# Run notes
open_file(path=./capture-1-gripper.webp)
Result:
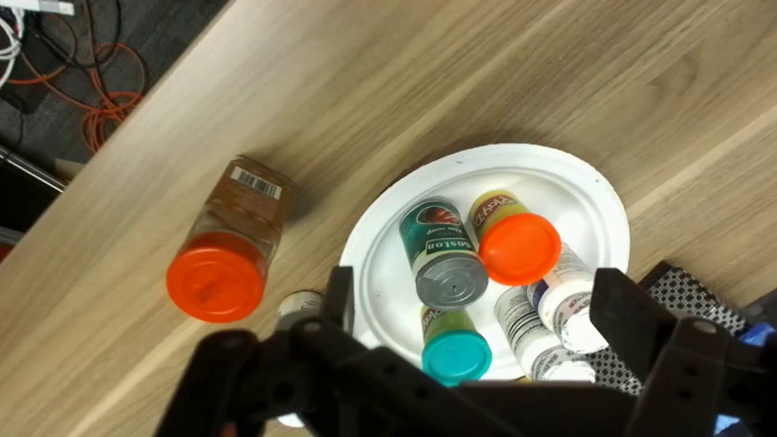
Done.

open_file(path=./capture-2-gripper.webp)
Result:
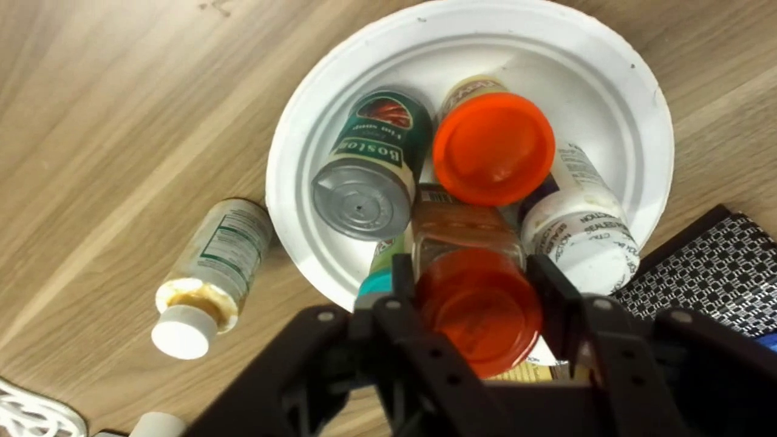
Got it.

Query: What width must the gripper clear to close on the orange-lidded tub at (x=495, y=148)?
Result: 50 mm
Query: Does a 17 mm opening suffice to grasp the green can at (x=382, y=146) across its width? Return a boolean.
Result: False
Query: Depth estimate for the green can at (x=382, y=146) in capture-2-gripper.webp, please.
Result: 187 mm
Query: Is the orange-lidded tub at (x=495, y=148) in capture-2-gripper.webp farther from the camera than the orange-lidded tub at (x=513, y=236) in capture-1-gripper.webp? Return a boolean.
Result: False
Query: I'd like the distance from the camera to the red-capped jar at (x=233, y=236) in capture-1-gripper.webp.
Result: 210 mm
